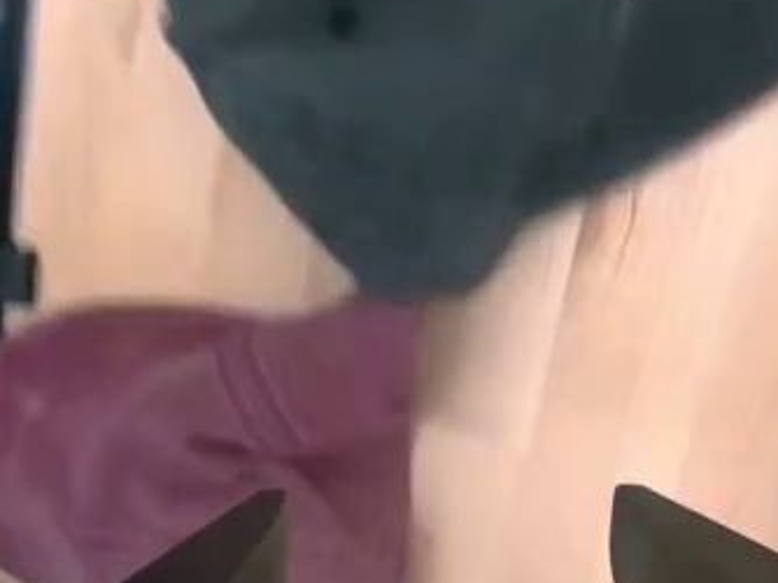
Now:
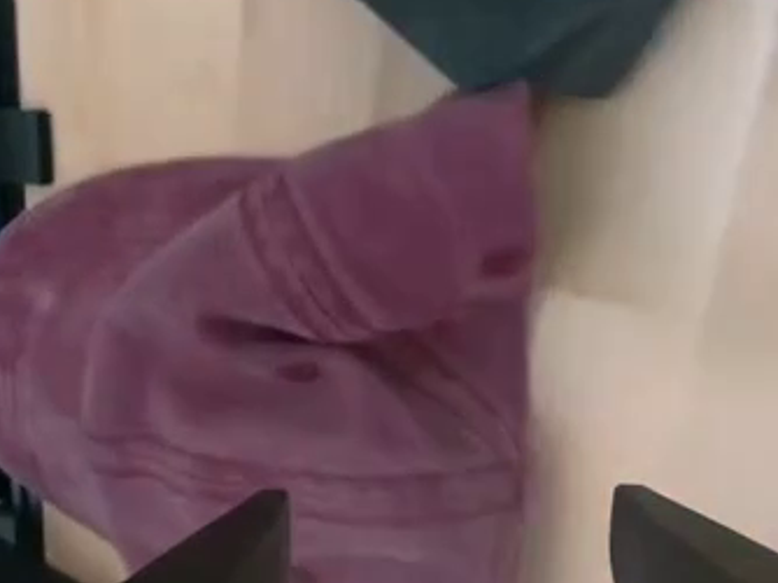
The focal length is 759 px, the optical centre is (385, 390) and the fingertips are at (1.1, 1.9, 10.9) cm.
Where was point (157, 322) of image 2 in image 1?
[144, 433]
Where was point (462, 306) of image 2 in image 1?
[365, 435]
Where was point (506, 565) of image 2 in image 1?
out of view
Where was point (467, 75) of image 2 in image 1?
[376, 290]
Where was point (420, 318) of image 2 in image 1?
[338, 441]
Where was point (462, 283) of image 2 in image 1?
[368, 418]
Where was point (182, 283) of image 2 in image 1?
[169, 406]
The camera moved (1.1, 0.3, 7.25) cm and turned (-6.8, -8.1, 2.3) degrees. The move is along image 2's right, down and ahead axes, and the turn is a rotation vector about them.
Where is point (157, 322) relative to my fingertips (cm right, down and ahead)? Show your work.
Match in image 1: (144, 433)
Lens distortion: small
Without the rotation = (144, 433) rotated by (6.8, 8.1, -2.3) degrees = (258, 350)
Parallax in x = 258 − 157 = 101 px
Pixels from centre = 258 − 385 = -127 px
Depth = (focal length × move right − pixels from centre × move ahead) ÷ parallax = (759 × 1.1 − (-127) × 7.25) ÷ 101 = (834.9 − (-920.75)) ÷ 101 = 1755.65 ÷ 101 = 17.4 cm
Right of the camera = (x − centre x) × depth ÷ focal length = (157 − 385) × 17.4 ÷ 759 = -5.2 cm
Down from the camera = (y − centre y) × depth ÷ focal length = (322 − 390) × 17.4 ÷ 759 = -1.6 cm
Offset = (right, down, depth) − fingertips = (-5.2, -1.6, 17.4) − (1.1, 1.9, 10.9) = (-6.3, -3.5, 6.5) cm
Between the fingers? no
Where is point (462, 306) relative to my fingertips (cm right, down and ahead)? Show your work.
Match in image 1: (365, 435)
Lens distortion: small
Without the rotation = (365, 435) rotated by (6.8, 8.1, -2.3) degrees = (473, 343)
Parallax in y = 343 − 306 = 37 px
Pixels from centre = 343 − 390 = -47 px
Depth = (focal length × move down − pixels from centre × move ahead) ÷ parallax = (759 × 0.3 − (-47) × 7.25) ÷ 37 = (227.7 − (-340.75)) ÷ 37 = 568.45 ÷ 37 = 15.4 cm
Right of the camera = (x − centre x) × depth ÷ focal length = (462 − 385) × 15.4 ÷ 759 = 1.6 cm
Down from the camera = (y − centre y) × depth ÷ focal length = (306 − 390) × 15.4 ÷ 759 = -1.7 cm
Offset = (right, down, depth) − fingertips = (1.6, -1.7, 15.4) − (1.1, 1.9, 10.9) = (0.5, -3.6, 4.5) cm
Between the fingers? no
